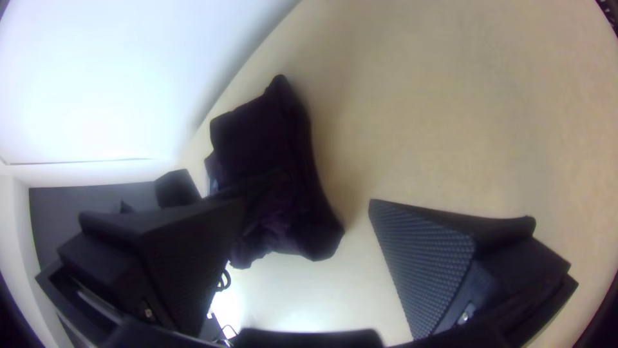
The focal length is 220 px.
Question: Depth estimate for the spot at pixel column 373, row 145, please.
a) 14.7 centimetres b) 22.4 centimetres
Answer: b

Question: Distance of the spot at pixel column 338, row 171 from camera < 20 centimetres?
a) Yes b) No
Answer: b

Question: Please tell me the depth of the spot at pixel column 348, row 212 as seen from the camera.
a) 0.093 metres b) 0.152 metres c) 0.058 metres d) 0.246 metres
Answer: d

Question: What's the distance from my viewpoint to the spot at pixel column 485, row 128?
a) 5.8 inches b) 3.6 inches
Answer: a

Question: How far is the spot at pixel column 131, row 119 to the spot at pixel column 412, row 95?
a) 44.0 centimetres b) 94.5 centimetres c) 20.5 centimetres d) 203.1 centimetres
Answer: b

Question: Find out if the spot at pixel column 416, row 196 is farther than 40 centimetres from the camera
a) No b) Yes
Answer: a

